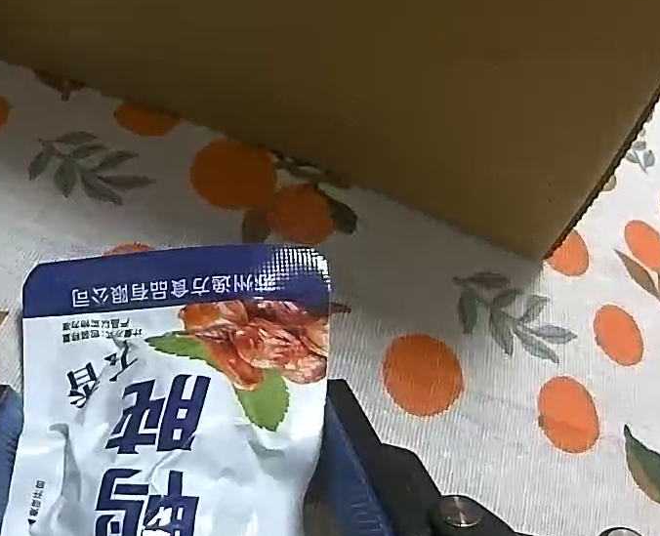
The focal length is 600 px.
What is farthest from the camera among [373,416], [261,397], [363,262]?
[363,262]

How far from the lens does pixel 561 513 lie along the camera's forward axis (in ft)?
0.422

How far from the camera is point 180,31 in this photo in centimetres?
14.7

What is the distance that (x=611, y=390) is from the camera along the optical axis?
0.151 m

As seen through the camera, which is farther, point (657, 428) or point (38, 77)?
point (38, 77)

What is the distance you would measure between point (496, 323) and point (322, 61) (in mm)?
80

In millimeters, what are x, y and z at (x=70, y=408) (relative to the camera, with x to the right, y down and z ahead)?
(-50, 29, 109)

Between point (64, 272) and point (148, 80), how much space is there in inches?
2.82

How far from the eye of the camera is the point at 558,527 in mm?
127

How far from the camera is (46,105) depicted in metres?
0.169

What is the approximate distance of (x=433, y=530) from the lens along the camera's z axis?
80mm

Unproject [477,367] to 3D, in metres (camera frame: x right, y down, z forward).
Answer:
(0.038, 0.024, 0.147)

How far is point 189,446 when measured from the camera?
0.102 m

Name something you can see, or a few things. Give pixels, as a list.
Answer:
- blue top band (174, 282)

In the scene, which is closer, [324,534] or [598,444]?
[324,534]

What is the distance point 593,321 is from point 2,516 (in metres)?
0.156

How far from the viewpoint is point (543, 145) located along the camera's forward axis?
0.455ft

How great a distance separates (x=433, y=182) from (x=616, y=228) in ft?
0.247
